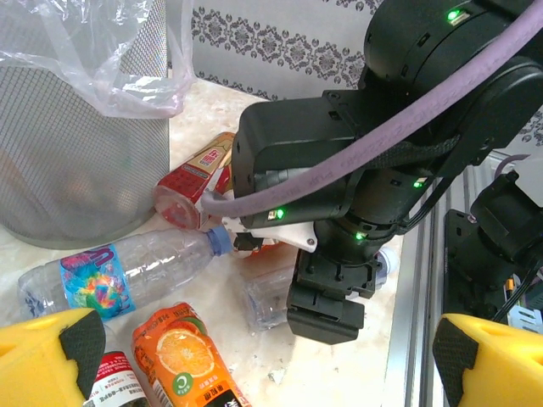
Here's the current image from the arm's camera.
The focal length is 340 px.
Q1. How much distance separates the camera from the blue-labelled bottle near (110, 271)? Round it.
A1. About 30 cm.

Q2. How far from the camera would you say the spot at (288, 347) is? Round it.
A2. About 34 cm.

Q3. Need depth of the bin near (76, 144) from the camera. Round it.
A3. About 28 cm.

Q4. distance from camera to the red-labelled bottle near (191, 178)? Round it.
A4. About 39 cm.

Q5. State how much farther from the camera the spot at (166, 135) is than the orange bottle near (182, 365). Round it.
A5. About 13 cm.

Q6. Find the real distance, not the image one, between the bin near (76, 144) and the spot at (353, 356). Round it.
A6. About 33 cm.

